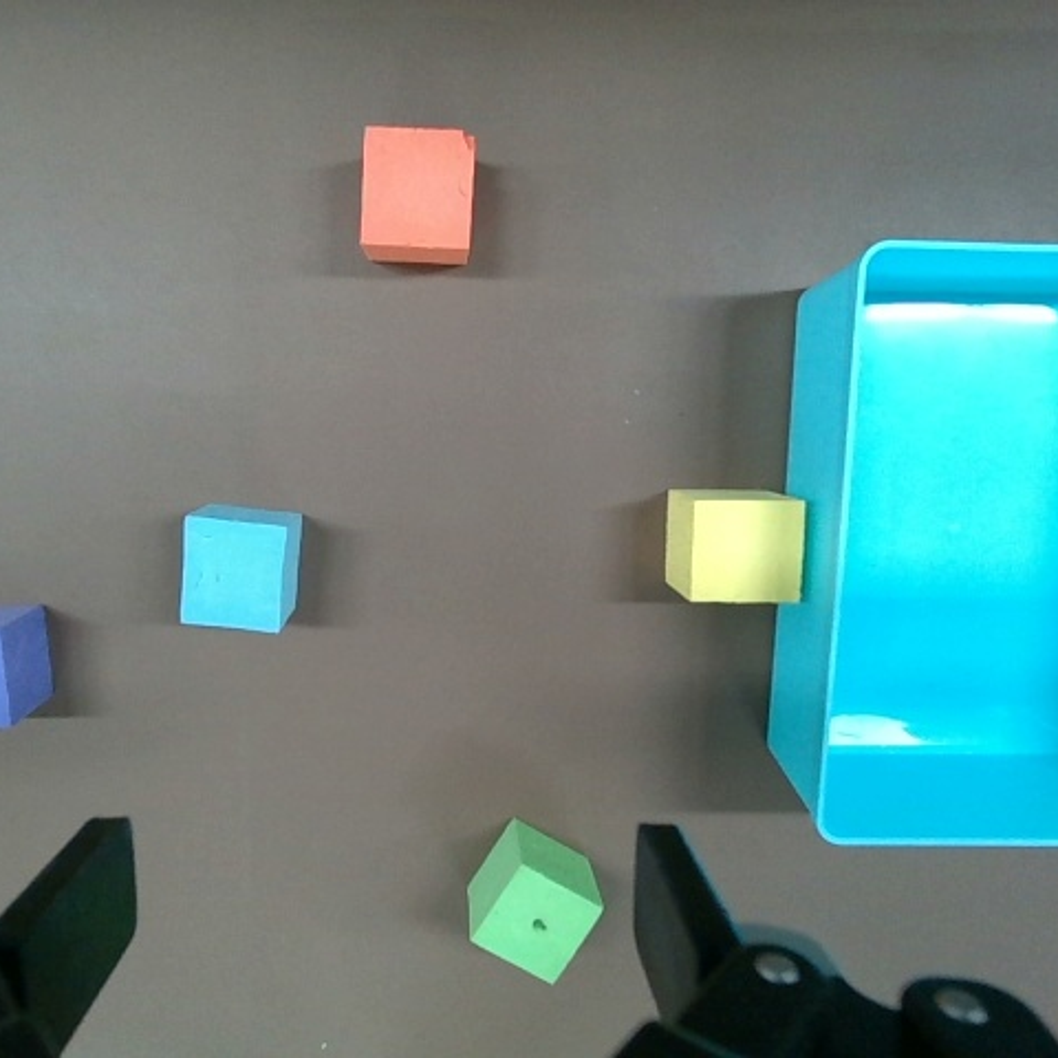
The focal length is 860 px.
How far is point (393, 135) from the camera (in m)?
0.450
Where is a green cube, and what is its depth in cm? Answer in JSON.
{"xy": [532, 900], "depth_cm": 51.6}
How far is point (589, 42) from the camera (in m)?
0.498
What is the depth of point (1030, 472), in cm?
53.5
